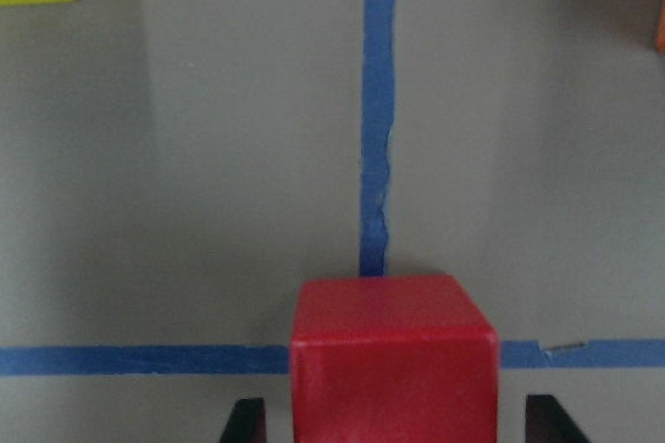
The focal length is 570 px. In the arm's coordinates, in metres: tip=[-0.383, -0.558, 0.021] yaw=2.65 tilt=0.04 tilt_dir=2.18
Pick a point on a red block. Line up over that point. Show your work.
Red block: pixel (395, 355)
Going straight down, the gripper lands at: (392, 421)
Offset right in the picture: about -0.002 m
Offset up in the picture: about 0.029 m
Picture right, in the arm's axes = (cos(yaw), sin(yaw)) = (cos(2.65), sin(2.65)) = (-0.882, 0.472)
Picture up, in the arm's axes = (-sin(yaw), cos(yaw)) = (-0.472, -0.882)
Move = offset right * picture right + offset up * picture up = -0.002 * (-0.882, 0.472) + 0.029 * (-0.472, -0.882) = (-0.012, -0.027) m
Target = tip + move = (-0.383, -0.558) + (-0.012, -0.027) = (-0.395, -0.585) m
Distance to move = sqrt((-0.012)^2 + (-0.027)^2) = 0.030 m
Already lined up (within 0.02 m)? 0.030 >= 0.02, so no
